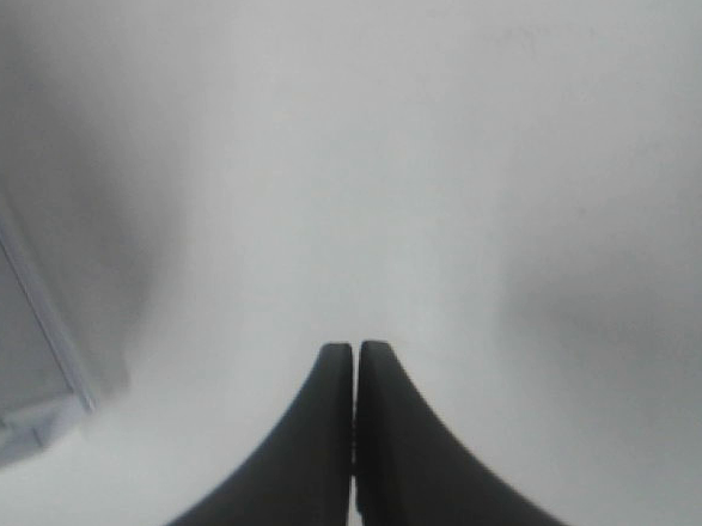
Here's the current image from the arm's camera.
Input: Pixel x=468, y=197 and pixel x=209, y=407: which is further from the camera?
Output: Pixel x=209, y=407
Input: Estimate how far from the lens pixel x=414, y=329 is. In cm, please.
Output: ~20.3 cm
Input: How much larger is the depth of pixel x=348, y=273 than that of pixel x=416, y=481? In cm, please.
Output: ~14.0 cm
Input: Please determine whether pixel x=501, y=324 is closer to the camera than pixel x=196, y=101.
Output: Yep
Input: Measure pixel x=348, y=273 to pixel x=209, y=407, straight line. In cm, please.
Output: ~7.9 cm
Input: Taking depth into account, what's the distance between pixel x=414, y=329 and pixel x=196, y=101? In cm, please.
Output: ~12.9 cm
